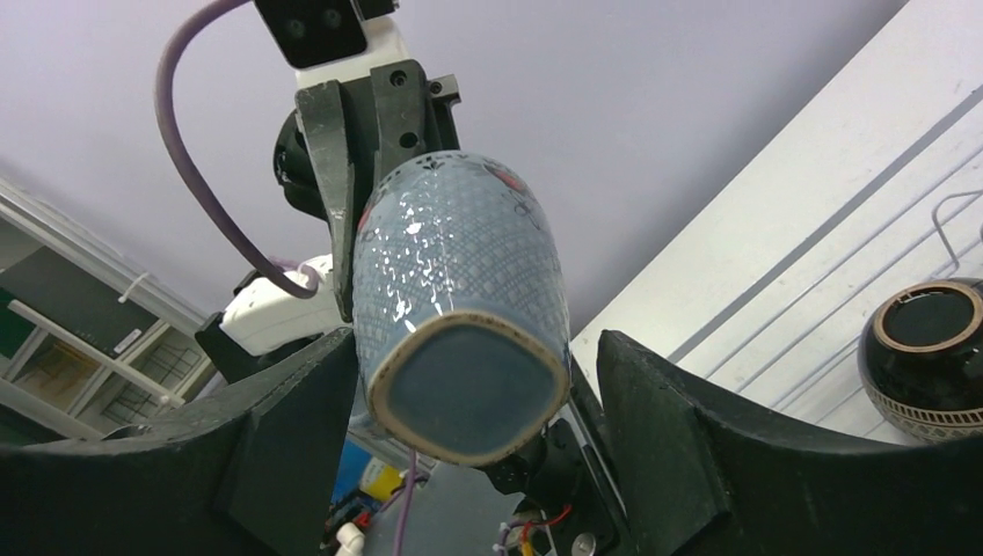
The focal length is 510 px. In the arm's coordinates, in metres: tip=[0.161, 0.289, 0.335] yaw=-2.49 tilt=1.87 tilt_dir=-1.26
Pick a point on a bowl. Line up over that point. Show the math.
Bowl: at (927, 359)
Going straight down, the gripper lands at: (477, 338)
Offset right in the image ≈ 0.115 m
Offset up in the image ≈ 0.113 m (measured parallel to the ground, though from here the point appears below the landing spot)
Image right, in the arm's axes = (cos(yaw), sin(yaw)) = (cos(-2.49), sin(-2.49)) = (-0.795, -0.606)
Image up, in the arm's axes = (-sin(yaw), cos(yaw)) = (0.606, -0.795)
Move = offset right × image right + offset up × image up = 0.115 × (-0.795, -0.606) + 0.113 × (0.606, -0.795) = (-0.023, -0.160) m
New position = tip + move = (0.161, 0.289) + (-0.023, -0.160) = (0.138, 0.129) m
Length of the move = √((-0.023)² + (-0.160)²) = 0.162 m
Already lined up (within 0.02 m)? 0.162 ≥ 0.02, so no
